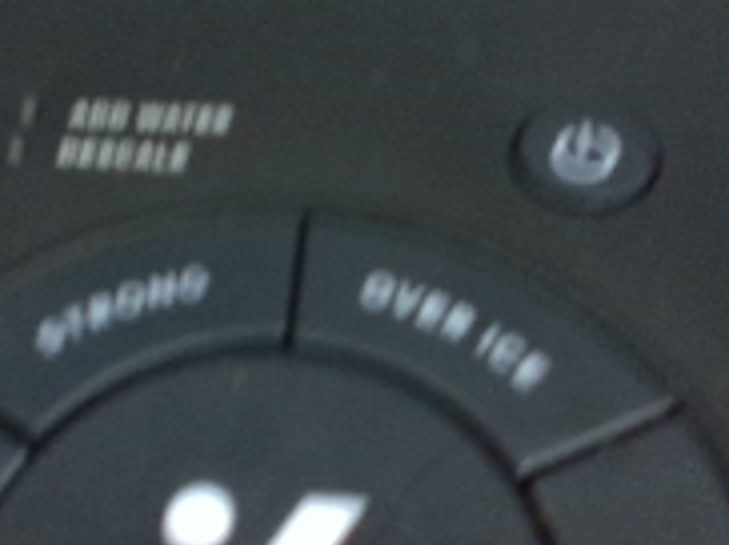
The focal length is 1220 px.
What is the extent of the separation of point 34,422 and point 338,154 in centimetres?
3.4

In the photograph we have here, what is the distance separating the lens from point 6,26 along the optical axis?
0.376 ft

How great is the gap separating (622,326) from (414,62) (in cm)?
3.2

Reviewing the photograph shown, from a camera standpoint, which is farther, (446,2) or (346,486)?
(446,2)

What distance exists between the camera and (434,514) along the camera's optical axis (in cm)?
8.6

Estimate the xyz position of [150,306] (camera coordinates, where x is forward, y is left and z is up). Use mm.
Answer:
(95, 17, -3)

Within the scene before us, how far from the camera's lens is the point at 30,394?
0.091 metres

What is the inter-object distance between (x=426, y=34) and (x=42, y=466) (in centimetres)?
5.3

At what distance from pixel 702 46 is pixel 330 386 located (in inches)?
1.91

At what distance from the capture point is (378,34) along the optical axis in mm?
113

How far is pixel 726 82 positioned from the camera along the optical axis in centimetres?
11.0

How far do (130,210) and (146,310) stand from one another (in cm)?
1.1

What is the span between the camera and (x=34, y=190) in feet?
0.339

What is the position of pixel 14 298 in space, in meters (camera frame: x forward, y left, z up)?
(0.096, 0.028, -0.002)

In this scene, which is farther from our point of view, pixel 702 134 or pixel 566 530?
pixel 702 134

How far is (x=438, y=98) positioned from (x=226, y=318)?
0.029 metres

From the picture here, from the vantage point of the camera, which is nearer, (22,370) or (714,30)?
(22,370)

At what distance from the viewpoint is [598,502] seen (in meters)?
0.087

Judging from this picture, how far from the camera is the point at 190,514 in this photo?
0.086 m

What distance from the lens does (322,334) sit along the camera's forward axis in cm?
9.4

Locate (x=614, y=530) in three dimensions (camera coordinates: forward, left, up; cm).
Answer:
(8.6, -1.7, -1.7)
